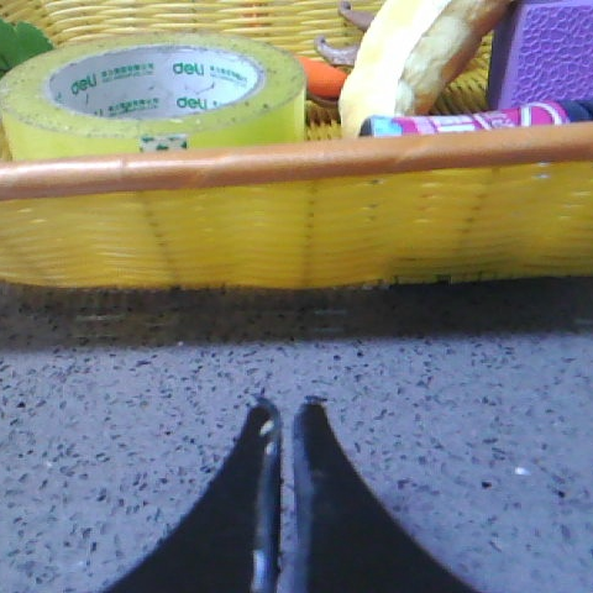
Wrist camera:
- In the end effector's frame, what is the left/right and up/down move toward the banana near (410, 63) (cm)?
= right: 6.0, then up: 6.8
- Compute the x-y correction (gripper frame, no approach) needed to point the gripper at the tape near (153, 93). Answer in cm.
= left: 5.3, then up: 5.6
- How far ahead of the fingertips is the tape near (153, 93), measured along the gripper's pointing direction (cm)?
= 18.1
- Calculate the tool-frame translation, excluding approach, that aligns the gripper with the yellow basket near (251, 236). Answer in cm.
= left: 0.8, then up: 2.4
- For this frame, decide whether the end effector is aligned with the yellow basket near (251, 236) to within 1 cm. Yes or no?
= No.
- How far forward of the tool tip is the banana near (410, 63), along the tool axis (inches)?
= 7.4
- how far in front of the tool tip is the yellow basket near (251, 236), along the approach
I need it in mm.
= 66
